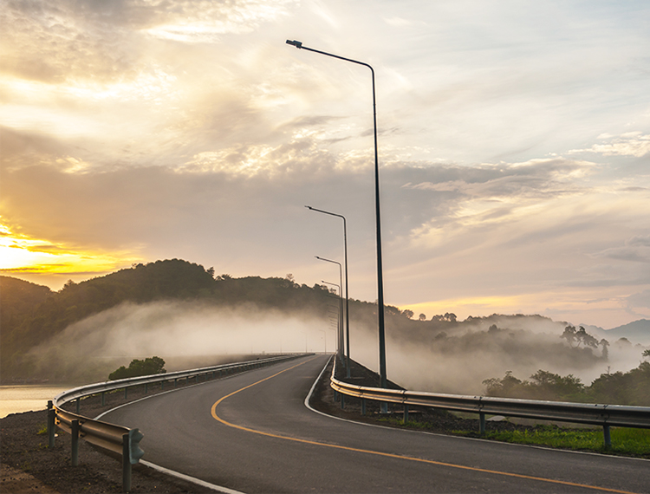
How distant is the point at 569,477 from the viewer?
7902 mm

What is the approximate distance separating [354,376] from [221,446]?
27.6 metres

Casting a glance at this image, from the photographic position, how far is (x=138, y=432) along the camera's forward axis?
7324 mm

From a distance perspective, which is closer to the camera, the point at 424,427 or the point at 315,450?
the point at 315,450

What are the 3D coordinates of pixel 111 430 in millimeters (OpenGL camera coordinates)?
(-3073, -2637, -7727)

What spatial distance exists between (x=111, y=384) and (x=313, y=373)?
22.3 meters

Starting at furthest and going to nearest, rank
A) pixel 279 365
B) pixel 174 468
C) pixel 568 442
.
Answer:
pixel 279 365 > pixel 568 442 > pixel 174 468

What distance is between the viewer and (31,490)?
7762 millimetres

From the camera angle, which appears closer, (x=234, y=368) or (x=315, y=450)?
(x=315, y=450)

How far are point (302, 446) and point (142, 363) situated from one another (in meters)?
72.9

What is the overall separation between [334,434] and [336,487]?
487 centimetres

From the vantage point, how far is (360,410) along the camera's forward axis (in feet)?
59.7

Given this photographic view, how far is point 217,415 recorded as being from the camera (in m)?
16.2

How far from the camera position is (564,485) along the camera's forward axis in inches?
293

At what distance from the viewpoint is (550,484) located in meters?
7.48

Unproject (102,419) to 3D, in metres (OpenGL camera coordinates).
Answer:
(-6.47, -5.04, -15.64)

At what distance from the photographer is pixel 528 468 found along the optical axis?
28.1 feet

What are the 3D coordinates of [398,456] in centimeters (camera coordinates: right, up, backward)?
(131, -373, -958)

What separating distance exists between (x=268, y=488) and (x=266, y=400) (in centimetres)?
1385

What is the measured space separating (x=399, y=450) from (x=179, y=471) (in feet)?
13.3

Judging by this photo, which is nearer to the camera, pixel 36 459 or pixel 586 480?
pixel 586 480

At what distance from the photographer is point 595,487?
24.1 feet

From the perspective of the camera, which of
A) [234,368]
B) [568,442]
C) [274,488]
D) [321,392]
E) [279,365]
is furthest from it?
[279,365]
